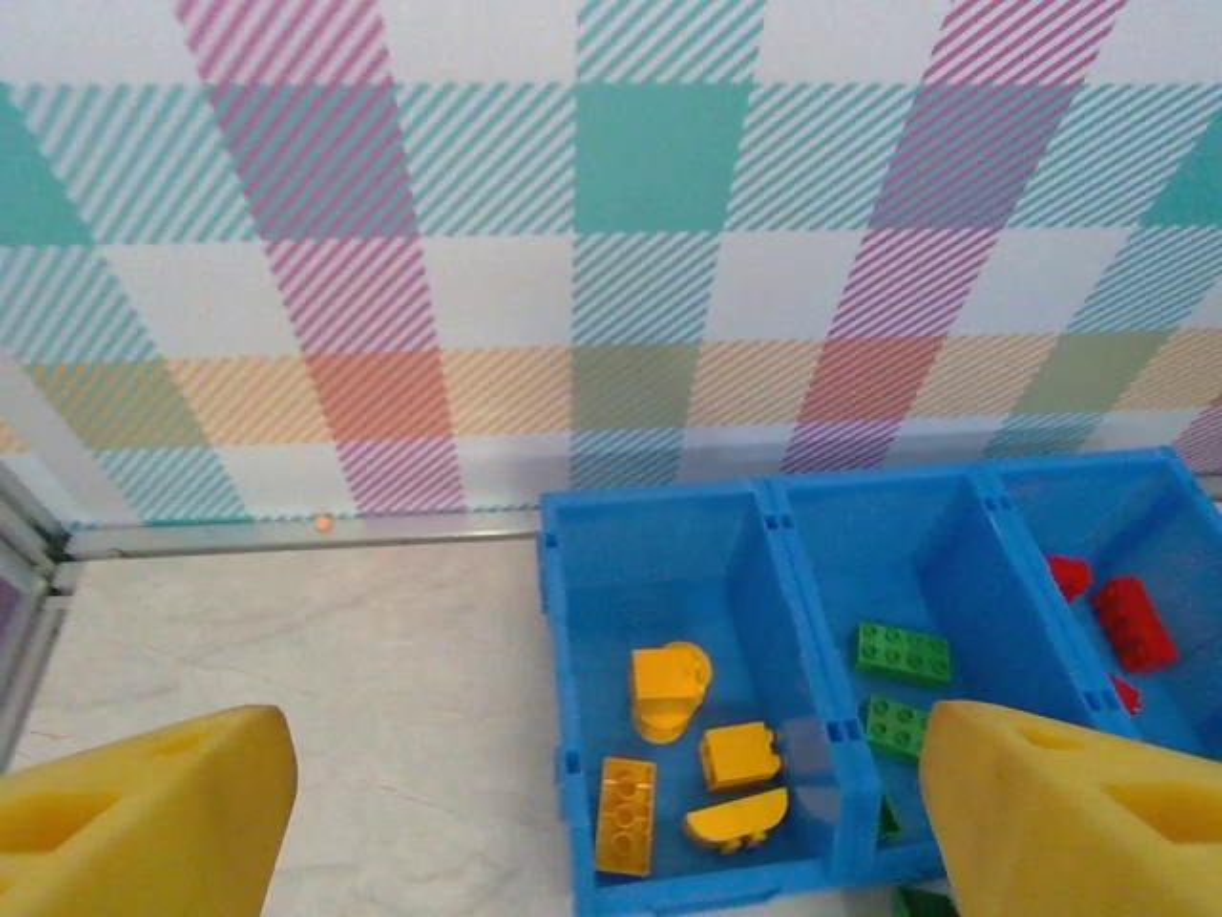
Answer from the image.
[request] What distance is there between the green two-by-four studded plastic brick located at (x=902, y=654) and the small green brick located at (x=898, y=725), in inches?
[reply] 2.0 inches.
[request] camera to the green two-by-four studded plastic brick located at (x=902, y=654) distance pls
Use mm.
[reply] 527 millimeters.
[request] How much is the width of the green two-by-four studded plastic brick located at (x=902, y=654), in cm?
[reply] 3.6 centimeters.
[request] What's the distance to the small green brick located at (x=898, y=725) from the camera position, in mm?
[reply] 496 millimeters.
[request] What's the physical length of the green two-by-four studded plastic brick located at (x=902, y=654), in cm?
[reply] 6.4 centimeters.
